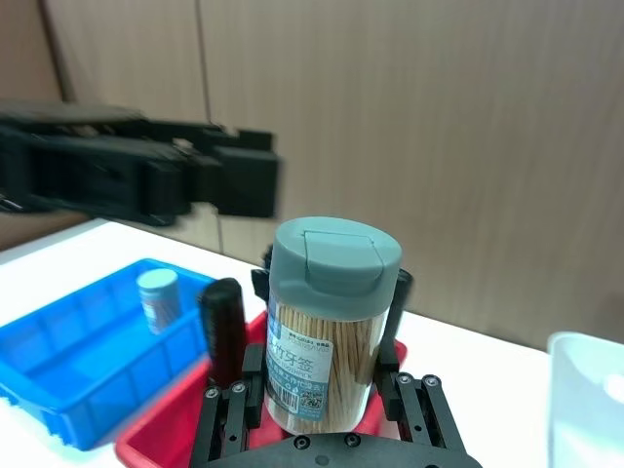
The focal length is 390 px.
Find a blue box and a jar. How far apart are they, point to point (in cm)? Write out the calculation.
Blue box: pixel (83, 361), depth ≈ 48.0 cm
Jar: pixel (334, 267), depth ≈ 11.2 cm
Gap in the image plane ≈ 33.0 cm
Depth gap = 48.0 - 11.2 = 36.8 cm
Distance = √(gap in the image plane² + depth gap²) = √(33.0² + 36.8²) = 49.4 cm
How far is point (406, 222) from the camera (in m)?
0.544
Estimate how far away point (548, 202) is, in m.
0.445
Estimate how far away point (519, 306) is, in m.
0.508
